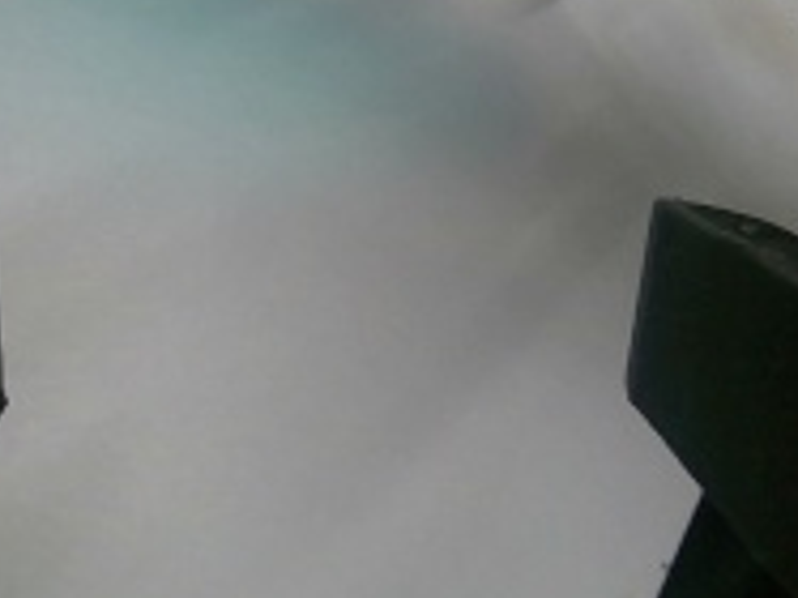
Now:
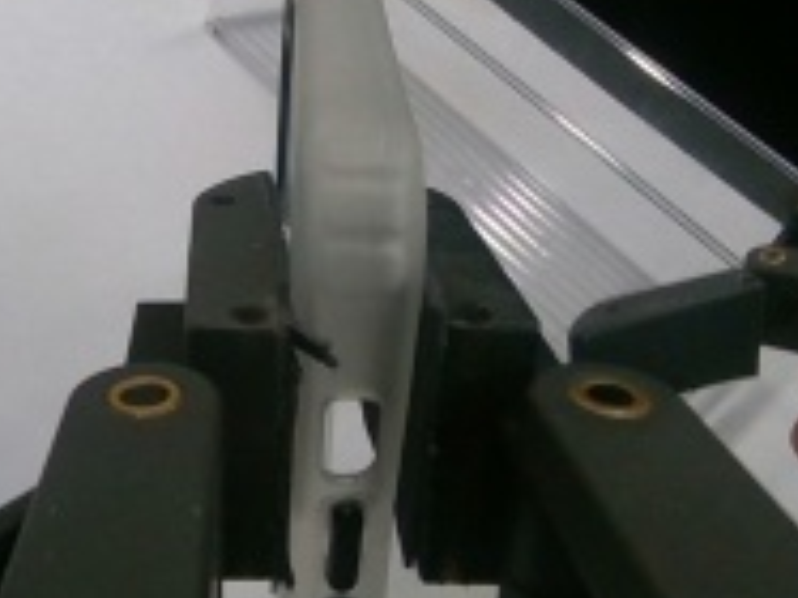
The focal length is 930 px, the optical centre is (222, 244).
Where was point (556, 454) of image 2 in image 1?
on the gripper
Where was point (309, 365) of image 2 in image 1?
moved
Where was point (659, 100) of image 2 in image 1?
out of view
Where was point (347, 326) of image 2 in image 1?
moved
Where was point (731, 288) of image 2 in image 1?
moved
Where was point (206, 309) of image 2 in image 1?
on the gripper
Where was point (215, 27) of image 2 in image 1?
out of view
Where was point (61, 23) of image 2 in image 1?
out of view
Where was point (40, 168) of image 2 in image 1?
out of view
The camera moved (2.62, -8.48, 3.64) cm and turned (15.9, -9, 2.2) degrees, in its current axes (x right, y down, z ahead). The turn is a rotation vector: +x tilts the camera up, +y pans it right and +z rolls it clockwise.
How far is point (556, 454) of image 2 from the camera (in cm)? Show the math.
Match in image 1: it moves with the camera, so can't triangulate
Estimated depth: about 6.9 cm
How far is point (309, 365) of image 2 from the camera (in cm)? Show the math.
Match in image 1: it moved, so can't triangulate
Estimated depth: about 8.9 cm
